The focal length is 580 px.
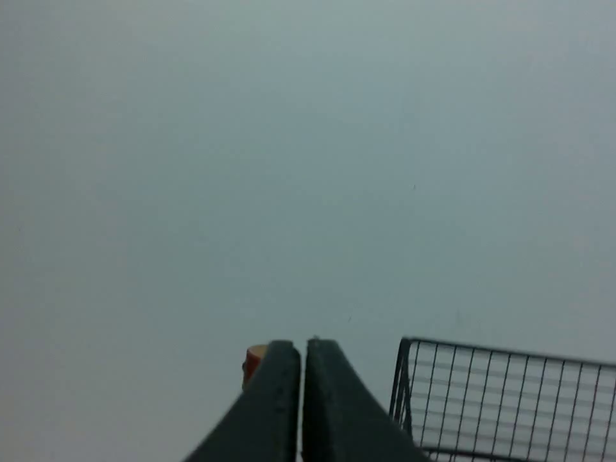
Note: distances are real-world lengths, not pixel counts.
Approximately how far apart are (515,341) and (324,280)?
198mm

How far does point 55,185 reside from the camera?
561 millimetres

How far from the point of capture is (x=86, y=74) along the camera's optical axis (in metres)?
0.549

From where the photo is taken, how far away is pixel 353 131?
0.555m

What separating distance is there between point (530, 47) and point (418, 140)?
132mm

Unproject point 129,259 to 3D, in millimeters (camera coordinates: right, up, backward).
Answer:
(-176, -28, -570)

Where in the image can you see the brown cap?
[253,362]

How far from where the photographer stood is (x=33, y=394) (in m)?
0.590

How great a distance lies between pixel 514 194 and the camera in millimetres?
561

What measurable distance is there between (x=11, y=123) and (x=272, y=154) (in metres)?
0.252

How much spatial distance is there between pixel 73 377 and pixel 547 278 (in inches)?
19.01

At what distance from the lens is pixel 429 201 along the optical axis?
1.844ft

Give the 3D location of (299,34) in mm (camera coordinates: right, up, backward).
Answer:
(-8, 184, -546)

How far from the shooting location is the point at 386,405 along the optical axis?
58.8cm

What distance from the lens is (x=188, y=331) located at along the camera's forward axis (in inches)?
22.80
